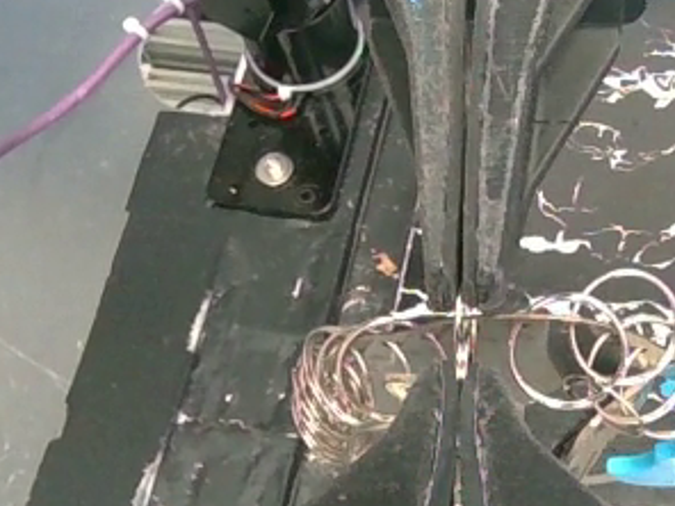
Estimate the distance from the camera to the point at (33, 292).
A. 48.9 cm
B. 29.7 cm
A
Let me check the distance from the point at (172, 411) to the point at (256, 297).
A. 15.5 cm
B. 6.9 cm
C. 10.3 cm
B
Camera-to-point at (240, 386) range?
A. 26.7 cm
B. 74.7 cm
C. 44.6 cm
C
Need the farther of the point at (473, 60) and the point at (607, 124) from the camera.
A. the point at (473, 60)
B. the point at (607, 124)
B
Please determine how far apart the point at (473, 60) and the point at (240, 386) are.
A. 32.7 cm
B. 67.3 cm
A
